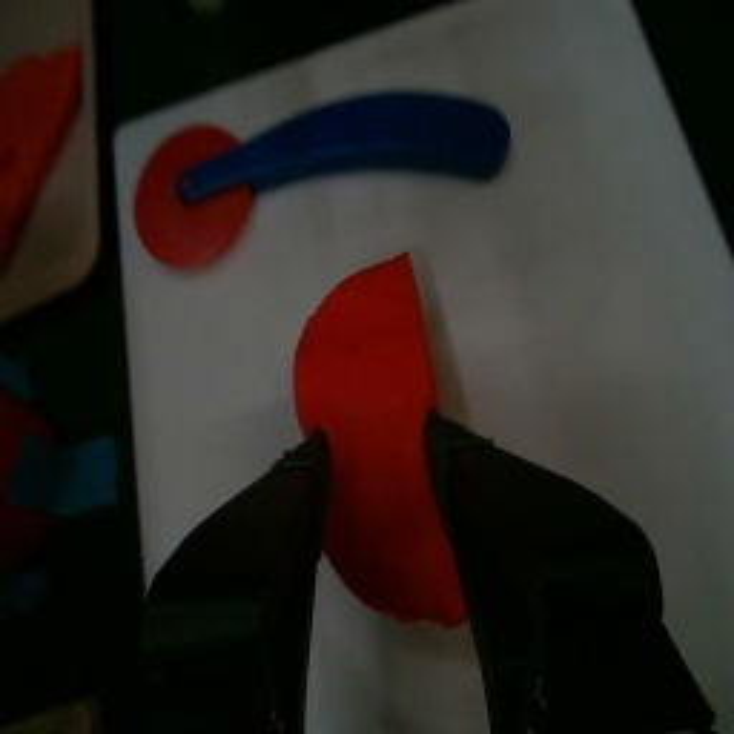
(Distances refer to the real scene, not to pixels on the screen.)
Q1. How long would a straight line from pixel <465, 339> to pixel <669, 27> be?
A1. 17.8 cm

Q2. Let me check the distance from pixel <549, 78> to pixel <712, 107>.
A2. 8.4 cm

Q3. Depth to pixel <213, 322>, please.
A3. 23.6 cm

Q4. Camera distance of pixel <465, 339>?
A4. 22.5 cm

